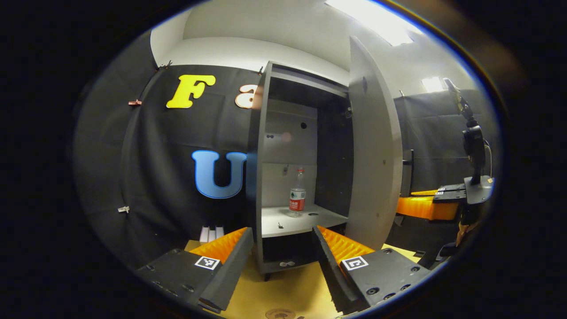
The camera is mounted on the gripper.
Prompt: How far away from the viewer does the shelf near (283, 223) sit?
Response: It's roughly 45.6 cm from the lens.

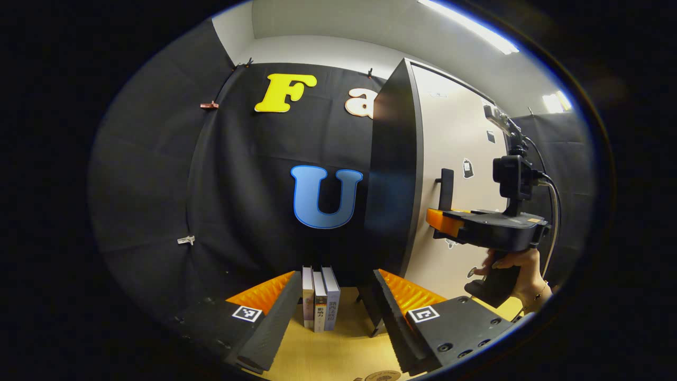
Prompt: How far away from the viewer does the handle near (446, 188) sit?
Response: It's roughly 26.1 cm from the lens.

